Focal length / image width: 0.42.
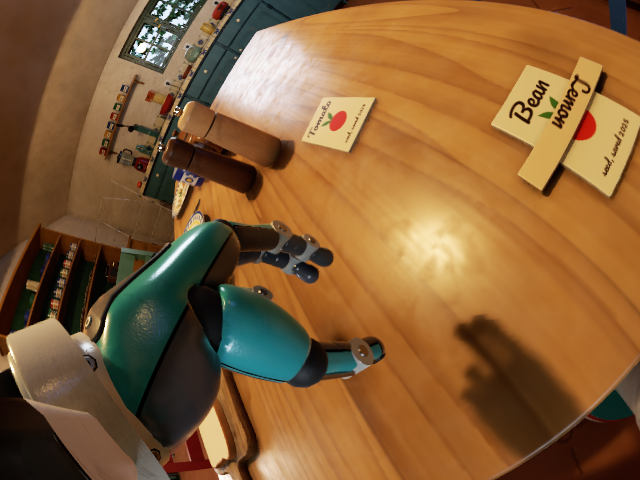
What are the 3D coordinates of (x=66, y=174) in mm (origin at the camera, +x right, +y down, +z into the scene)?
(-2930, -757, 2076)

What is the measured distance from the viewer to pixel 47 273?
5.103 feet

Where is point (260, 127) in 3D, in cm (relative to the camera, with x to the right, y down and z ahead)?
(-12.2, -23.1, 51.2)

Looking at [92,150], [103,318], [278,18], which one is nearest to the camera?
[103,318]

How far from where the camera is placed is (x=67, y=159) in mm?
1979

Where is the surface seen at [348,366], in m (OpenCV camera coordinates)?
(0.009, 0.039, 0.077)

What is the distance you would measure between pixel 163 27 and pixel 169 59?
1.291ft

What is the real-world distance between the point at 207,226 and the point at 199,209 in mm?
700

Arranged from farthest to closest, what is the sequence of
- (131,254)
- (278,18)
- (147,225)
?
(147,225) > (278,18) > (131,254)

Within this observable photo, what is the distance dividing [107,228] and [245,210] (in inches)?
138.48

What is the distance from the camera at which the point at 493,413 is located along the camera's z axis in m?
0.128

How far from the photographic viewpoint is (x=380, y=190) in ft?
0.816

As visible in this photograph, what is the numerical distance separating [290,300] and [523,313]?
24.3cm

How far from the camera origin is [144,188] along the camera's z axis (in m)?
2.272

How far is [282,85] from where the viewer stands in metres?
0.494

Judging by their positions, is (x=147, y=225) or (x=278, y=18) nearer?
(x=278, y=18)

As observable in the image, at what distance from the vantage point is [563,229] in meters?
0.124

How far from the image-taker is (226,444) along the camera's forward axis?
298 mm

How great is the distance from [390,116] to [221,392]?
447 mm

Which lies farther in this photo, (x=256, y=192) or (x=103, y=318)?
(x=256, y=192)

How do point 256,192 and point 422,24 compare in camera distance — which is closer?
point 422,24

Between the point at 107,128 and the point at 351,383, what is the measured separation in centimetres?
337.1

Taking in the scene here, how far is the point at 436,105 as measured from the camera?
218mm
